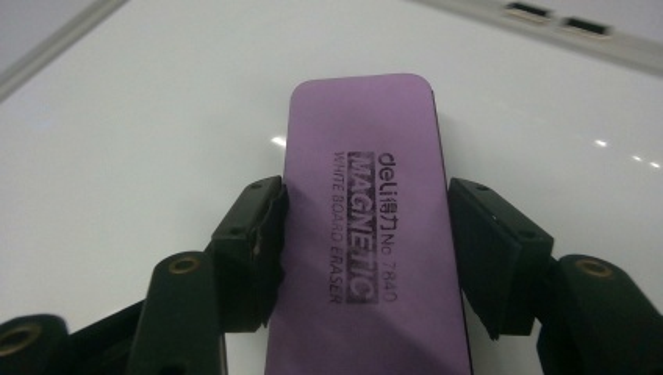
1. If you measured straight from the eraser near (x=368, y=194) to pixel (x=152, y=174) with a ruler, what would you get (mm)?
109
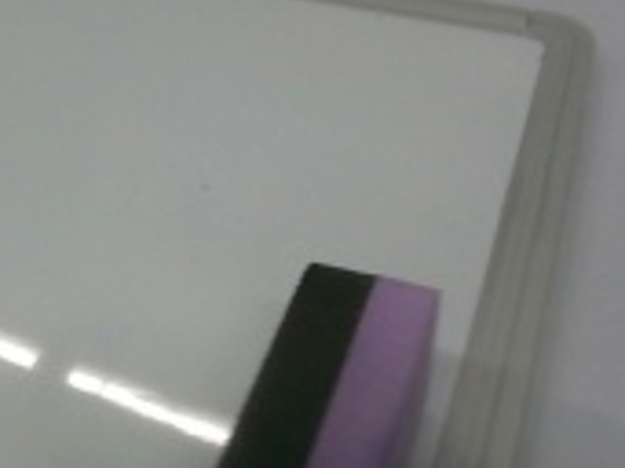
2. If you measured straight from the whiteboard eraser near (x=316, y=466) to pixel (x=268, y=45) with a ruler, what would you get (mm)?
198
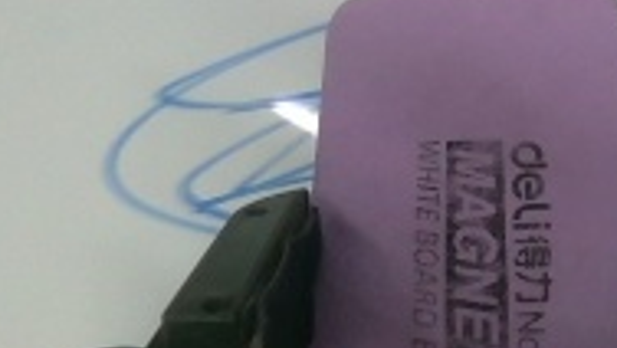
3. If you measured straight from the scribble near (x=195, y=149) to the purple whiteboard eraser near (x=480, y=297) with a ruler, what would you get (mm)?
87
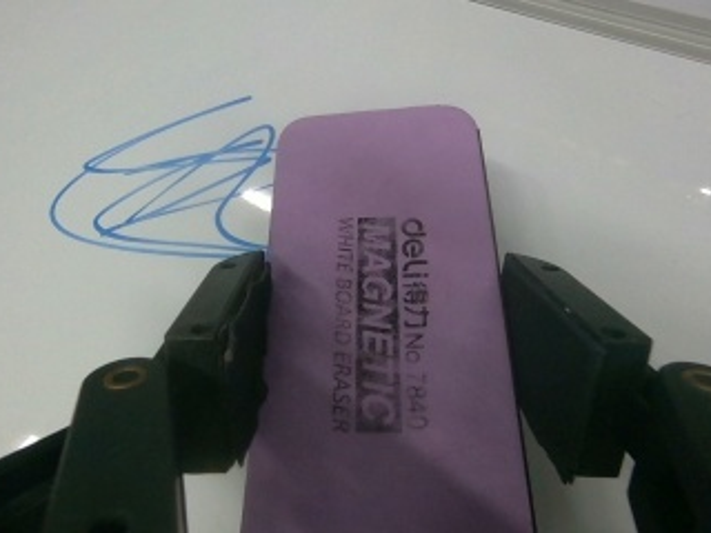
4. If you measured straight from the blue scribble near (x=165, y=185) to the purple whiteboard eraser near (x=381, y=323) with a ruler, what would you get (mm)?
104
